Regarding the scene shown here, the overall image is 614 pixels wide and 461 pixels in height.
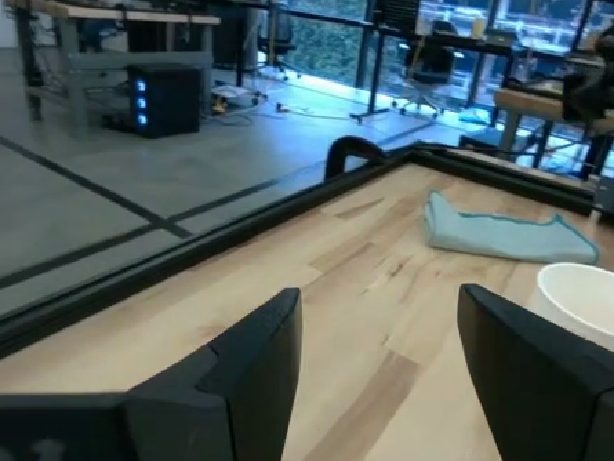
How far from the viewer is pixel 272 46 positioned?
16.190 feet

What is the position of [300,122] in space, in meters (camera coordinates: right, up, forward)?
(-0.055, 0.966, 3.998)

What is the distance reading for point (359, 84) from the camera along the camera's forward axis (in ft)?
15.81

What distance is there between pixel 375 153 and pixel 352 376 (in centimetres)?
46.2

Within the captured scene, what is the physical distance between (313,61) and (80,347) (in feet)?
16.61

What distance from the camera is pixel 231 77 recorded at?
14.581 ft

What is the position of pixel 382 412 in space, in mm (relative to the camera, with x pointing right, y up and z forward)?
(51, -121, 295)

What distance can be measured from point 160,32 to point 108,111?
689 millimetres

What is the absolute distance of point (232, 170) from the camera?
2.83 m

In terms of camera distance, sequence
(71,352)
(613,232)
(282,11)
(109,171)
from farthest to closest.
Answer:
(282,11), (109,171), (613,232), (71,352)

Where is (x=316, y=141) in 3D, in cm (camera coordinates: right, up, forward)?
(8.2, 70.0, 352.2)

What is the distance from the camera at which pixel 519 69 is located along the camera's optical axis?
3353mm

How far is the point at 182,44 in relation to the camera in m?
3.53

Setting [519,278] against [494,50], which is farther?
[494,50]

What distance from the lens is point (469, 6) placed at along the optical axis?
3.80 m

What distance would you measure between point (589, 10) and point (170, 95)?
9.135 feet

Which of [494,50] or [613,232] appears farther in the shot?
[494,50]

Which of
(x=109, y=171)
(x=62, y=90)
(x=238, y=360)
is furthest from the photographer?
(x=62, y=90)

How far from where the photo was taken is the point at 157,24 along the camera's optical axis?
3.26 m

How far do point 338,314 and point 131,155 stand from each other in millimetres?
2788

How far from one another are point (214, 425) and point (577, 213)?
0.75m

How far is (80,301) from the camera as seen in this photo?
1.141 ft

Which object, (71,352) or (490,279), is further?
(490,279)
